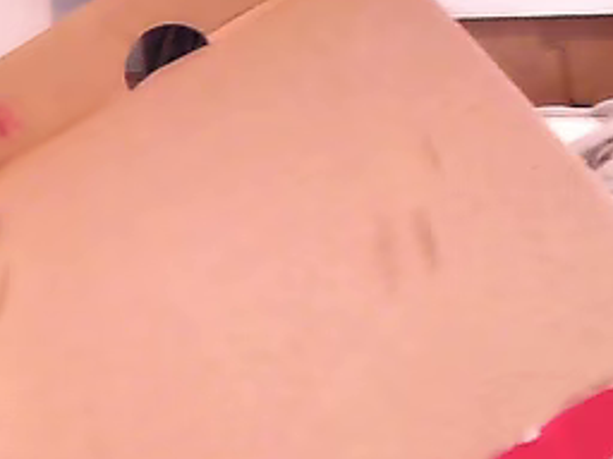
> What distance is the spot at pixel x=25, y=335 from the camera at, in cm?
33.0 centimeters
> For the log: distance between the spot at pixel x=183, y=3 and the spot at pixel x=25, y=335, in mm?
187 millimeters
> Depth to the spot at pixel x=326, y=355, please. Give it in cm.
25.4 centimeters
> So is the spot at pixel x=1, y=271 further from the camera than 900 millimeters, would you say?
no
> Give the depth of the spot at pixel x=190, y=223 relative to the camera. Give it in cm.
33.6 centimeters
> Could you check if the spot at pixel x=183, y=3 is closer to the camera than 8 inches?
no
